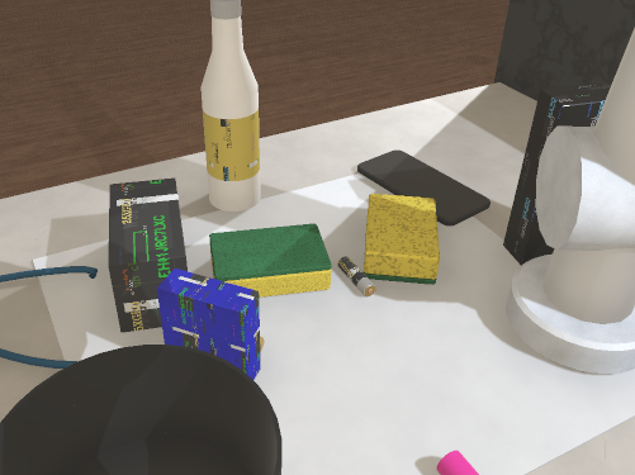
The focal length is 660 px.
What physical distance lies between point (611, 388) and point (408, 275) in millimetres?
200

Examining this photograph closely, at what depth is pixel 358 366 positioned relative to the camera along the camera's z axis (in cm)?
56.3

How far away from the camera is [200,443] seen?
49.0 cm

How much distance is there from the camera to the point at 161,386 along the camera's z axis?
1.521 ft

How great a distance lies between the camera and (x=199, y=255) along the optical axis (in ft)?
2.232

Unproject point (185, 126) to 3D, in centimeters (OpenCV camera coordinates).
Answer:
(-57.6, -48.8, 286.4)

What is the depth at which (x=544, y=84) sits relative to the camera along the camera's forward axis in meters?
1.001

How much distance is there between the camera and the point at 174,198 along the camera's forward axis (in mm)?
625

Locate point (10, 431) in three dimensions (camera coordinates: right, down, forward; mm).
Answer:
(-185, 117, 395)

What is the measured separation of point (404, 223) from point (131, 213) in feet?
0.893

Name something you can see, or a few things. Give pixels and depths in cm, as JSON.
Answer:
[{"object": "sponge", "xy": [273, 260], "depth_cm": 62.7}, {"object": "battery", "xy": [356, 276], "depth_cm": 64.0}]

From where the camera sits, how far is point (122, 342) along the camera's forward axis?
1.889ft

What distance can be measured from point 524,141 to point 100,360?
675 mm

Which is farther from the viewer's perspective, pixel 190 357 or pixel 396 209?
pixel 396 209

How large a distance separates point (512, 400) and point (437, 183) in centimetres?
32.4

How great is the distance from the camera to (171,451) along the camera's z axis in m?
0.483
